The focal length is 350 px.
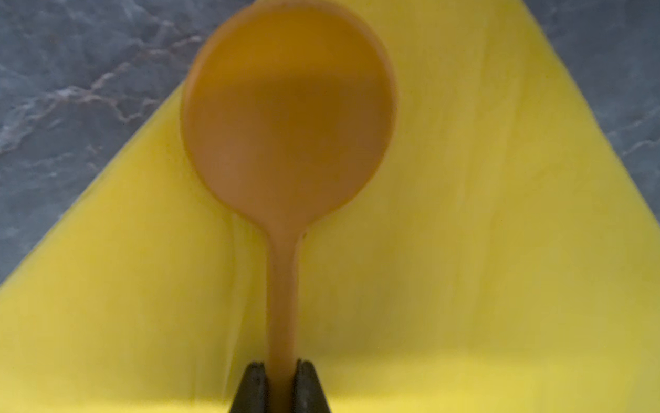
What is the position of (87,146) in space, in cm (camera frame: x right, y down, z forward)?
(-5.8, -1.3, 7.6)

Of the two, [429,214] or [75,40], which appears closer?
[75,40]

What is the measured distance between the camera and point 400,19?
0.259ft

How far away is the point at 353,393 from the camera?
0.363ft

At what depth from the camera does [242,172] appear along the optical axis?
7.2 centimetres

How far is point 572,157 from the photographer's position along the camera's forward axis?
0.322 ft

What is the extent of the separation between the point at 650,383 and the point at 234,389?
12.7cm

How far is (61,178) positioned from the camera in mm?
77

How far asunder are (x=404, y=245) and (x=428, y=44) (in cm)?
4.6

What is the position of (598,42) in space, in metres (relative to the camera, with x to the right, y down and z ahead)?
(0.062, -0.036, 0.091)

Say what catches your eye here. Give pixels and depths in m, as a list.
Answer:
- spoon (286, 106): 0.070 m

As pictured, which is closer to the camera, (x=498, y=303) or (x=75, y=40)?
(x=75, y=40)

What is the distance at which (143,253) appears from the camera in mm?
85

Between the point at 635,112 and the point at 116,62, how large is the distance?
126 millimetres

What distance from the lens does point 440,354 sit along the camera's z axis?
0.365 ft

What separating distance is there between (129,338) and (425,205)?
8.5 centimetres

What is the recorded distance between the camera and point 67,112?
0.07m
